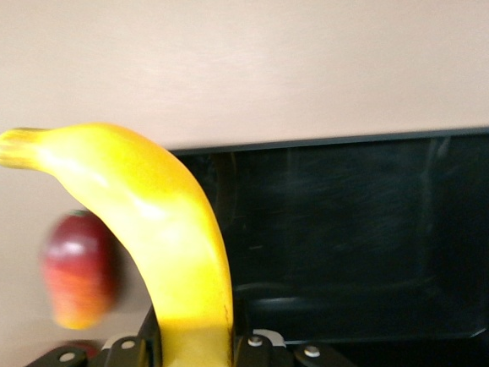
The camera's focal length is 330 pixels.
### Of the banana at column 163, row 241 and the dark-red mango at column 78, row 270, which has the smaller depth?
banana

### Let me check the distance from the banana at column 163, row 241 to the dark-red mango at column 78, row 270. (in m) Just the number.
0.210

